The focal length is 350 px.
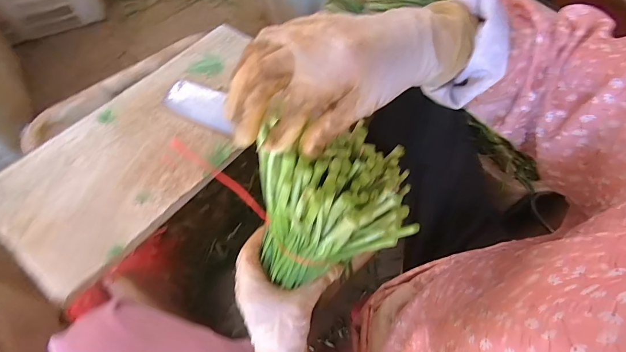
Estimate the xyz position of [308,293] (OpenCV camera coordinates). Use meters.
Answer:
(-0.004, 0.122, 0.359)

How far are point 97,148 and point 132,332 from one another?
1.433 feet

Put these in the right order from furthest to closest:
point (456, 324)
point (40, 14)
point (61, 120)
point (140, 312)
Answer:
point (40, 14), point (61, 120), point (140, 312), point (456, 324)

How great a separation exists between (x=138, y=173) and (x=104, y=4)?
4.382 ft

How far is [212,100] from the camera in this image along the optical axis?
71.4cm

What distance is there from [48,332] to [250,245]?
61.3 centimetres

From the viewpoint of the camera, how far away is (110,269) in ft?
1.841

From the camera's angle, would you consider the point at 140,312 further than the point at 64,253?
No

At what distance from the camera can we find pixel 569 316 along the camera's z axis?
196mm

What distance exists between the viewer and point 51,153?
66.3cm

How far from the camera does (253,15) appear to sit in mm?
1550

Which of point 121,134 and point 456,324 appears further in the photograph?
point 121,134

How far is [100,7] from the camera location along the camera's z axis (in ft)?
5.140

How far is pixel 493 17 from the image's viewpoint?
25.9 cm

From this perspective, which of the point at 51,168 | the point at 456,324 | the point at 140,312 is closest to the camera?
the point at 456,324

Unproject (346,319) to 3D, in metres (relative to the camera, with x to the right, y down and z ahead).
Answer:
(0.083, 0.351, 0.846)

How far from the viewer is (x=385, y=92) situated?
0.775 ft

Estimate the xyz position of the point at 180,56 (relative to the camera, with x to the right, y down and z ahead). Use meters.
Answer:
(-0.306, -0.277, 0.809)

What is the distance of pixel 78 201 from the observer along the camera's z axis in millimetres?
611

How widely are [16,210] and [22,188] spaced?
4.4 cm

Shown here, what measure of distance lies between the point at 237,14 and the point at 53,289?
1.406m

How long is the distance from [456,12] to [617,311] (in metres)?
0.228
